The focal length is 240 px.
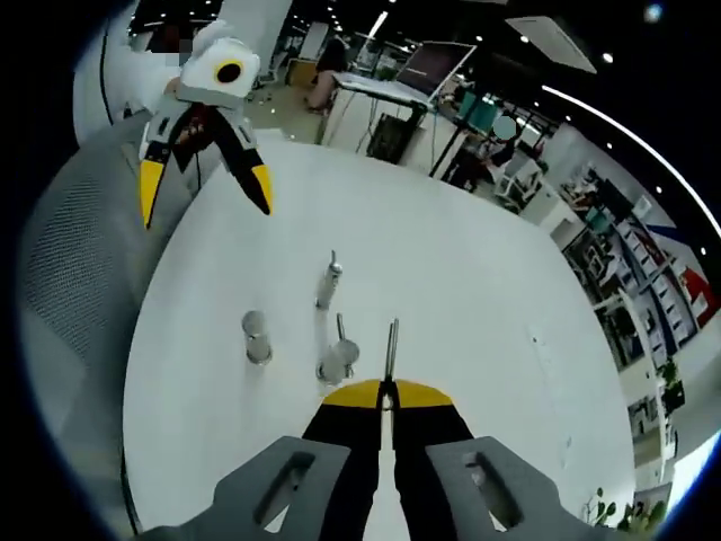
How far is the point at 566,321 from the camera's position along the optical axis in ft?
1.496

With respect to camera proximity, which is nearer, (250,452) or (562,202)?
(250,452)

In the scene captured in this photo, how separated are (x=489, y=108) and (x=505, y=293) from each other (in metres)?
1.601

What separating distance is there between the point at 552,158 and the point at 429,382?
5.619 metres

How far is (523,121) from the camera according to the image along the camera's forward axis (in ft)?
11.817

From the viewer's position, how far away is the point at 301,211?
1.103ft

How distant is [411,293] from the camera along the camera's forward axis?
0.314 m

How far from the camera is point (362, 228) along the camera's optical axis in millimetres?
361

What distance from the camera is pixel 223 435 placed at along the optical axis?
0.136m

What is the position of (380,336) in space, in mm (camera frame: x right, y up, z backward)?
(7, -66, -257)

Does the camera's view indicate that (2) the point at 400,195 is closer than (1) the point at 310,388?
No

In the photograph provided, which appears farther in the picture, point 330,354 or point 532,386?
point 532,386

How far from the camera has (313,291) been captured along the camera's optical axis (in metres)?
0.261

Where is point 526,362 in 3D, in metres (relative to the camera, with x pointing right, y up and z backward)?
(0.249, -0.141, -0.315)

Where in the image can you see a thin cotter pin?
(392, 348)

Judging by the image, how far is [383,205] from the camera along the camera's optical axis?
42.5 centimetres

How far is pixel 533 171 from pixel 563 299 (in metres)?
2.768

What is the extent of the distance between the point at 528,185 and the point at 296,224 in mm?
3379
